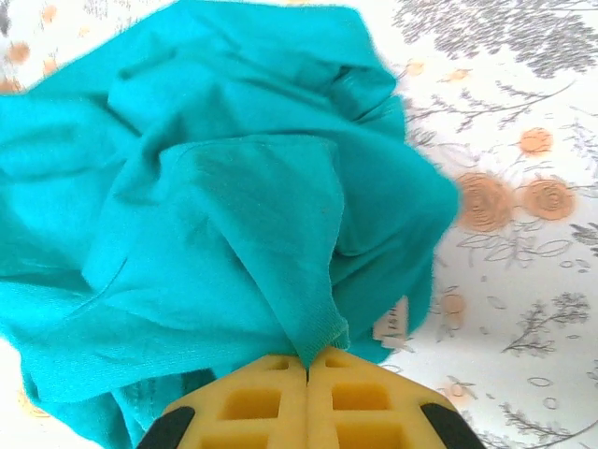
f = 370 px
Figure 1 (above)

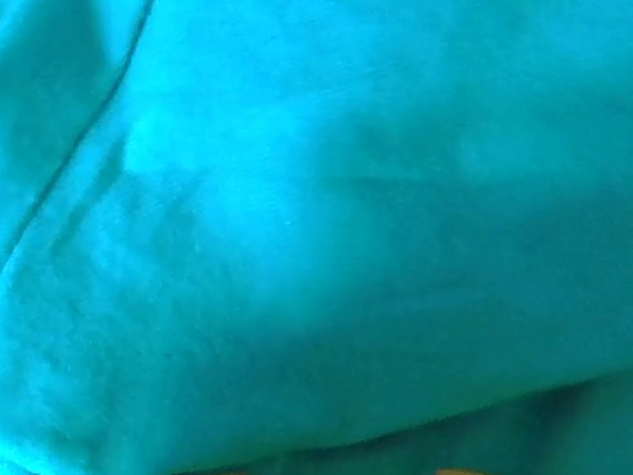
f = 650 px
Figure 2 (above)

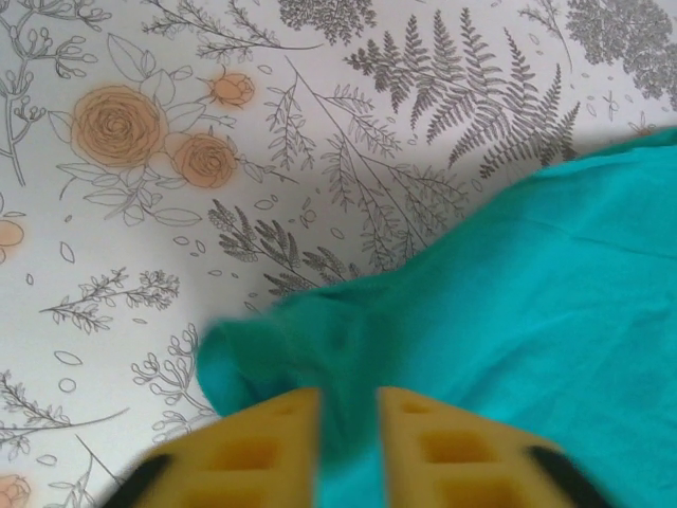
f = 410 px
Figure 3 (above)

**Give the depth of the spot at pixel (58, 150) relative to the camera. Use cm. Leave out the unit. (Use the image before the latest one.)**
10.6

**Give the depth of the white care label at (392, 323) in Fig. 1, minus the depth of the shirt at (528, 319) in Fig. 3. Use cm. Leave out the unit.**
-3.8

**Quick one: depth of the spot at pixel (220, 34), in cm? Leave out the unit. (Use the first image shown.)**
24.6

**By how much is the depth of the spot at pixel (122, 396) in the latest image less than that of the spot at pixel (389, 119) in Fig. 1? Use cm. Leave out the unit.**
4.4

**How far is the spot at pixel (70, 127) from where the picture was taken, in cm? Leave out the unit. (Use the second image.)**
10.7

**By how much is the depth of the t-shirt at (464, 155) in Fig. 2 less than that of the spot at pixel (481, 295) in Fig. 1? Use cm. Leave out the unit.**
11.8

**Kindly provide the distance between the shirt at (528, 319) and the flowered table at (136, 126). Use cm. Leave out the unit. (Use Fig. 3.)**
22.0

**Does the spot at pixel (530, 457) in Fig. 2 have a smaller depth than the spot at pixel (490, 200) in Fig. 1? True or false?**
true

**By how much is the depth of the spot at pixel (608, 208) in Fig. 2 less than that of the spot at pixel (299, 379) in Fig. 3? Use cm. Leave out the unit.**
8.8

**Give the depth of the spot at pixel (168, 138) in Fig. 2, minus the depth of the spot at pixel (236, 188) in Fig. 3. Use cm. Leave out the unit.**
-10.0

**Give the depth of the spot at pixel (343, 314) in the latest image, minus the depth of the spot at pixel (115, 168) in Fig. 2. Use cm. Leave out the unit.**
9.2

